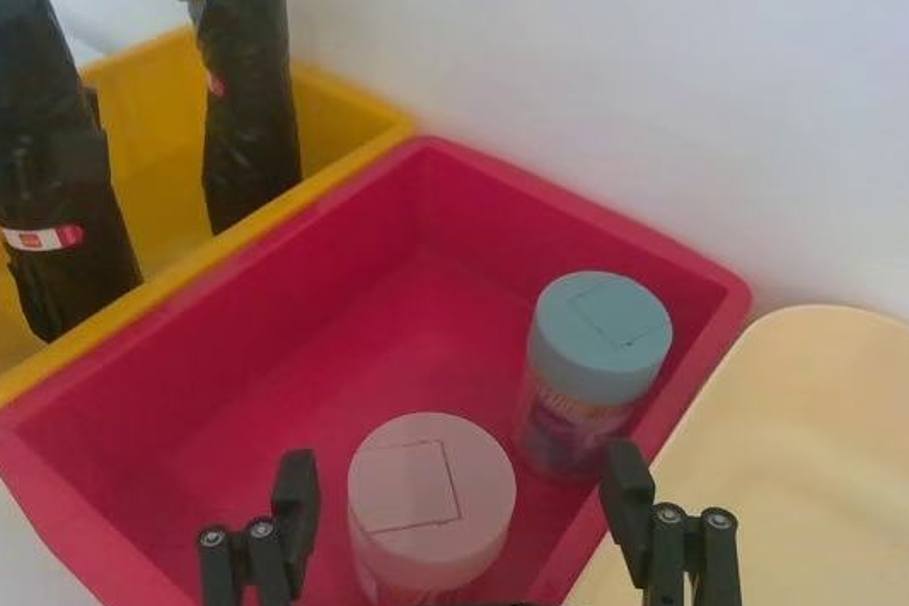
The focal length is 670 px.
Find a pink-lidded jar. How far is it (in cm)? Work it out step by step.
Pixel: (415, 502)
Edges: (432, 412), (432, 593)
Span in the image = 593 - 412 = 181 px
True span ≈ 5.2 cm
Distance = focal length × true span / span in the image = 670 × 5.2 / 181 = 19.2 cm
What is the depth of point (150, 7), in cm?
45.1
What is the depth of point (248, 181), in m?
0.34
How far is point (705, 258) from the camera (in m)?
0.28
